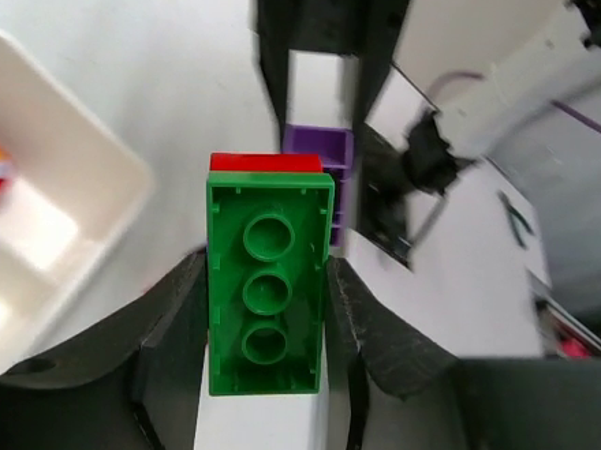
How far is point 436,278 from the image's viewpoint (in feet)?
2.567

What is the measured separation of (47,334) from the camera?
1.199 ft

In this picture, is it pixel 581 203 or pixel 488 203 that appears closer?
pixel 488 203

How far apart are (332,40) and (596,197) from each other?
1.194 meters

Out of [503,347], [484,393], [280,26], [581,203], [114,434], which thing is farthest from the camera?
[581,203]

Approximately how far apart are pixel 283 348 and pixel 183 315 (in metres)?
0.045

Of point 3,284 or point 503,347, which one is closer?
point 3,284

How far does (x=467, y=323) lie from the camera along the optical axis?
0.798 metres

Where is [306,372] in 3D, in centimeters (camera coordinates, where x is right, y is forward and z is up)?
(0.2, 15.5, -4.2)

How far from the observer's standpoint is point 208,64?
1.962 feet

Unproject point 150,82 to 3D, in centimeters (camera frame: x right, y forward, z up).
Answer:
(-14.9, 52.5, 14.2)

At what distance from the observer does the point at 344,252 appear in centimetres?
63.9

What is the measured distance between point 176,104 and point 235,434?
0.318 metres

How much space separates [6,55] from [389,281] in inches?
19.74

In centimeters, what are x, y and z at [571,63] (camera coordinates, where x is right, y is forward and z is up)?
(25.2, 49.8, 15.1)

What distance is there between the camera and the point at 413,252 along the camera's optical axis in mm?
760

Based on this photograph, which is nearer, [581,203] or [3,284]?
[3,284]

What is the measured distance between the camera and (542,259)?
1.145 meters

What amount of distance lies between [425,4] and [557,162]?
537 millimetres

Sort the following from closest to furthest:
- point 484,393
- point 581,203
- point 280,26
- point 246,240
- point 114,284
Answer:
point 484,393, point 246,240, point 280,26, point 114,284, point 581,203

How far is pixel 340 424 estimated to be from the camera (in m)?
0.102

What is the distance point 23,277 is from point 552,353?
36.69 inches

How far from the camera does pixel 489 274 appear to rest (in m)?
0.920
